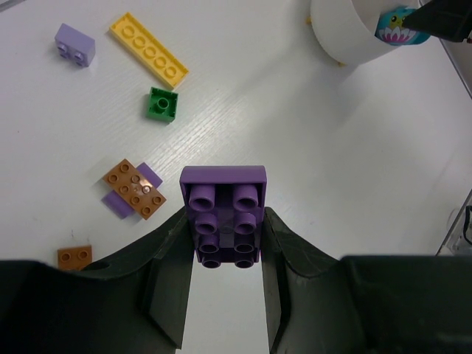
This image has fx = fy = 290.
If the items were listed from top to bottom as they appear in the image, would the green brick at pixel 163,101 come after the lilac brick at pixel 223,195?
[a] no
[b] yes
[a]
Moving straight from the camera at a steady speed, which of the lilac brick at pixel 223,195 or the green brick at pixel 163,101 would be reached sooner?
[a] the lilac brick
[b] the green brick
[a]
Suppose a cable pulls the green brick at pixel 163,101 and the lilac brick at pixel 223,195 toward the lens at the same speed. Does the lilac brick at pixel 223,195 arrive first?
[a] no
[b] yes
[b]
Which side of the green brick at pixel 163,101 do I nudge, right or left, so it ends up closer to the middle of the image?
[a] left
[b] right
[a]
